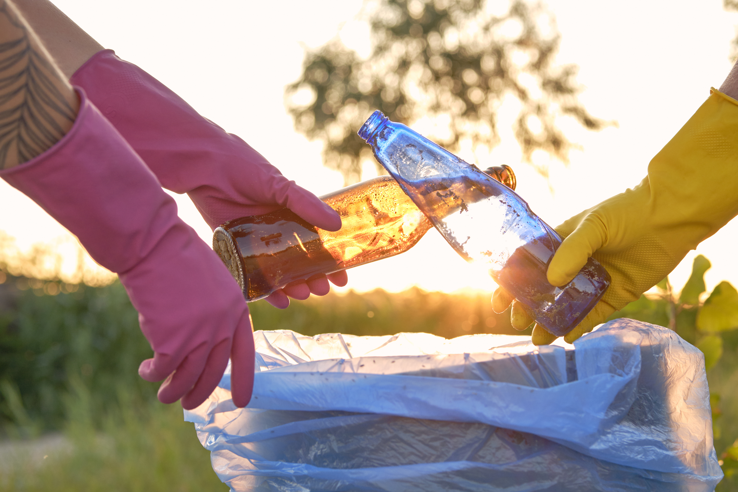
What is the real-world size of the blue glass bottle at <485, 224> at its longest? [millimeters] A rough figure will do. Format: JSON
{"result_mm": 207}
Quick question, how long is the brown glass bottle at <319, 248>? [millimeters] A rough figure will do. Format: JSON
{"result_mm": 238}
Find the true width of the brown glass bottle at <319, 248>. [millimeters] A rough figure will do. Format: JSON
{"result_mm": 59}
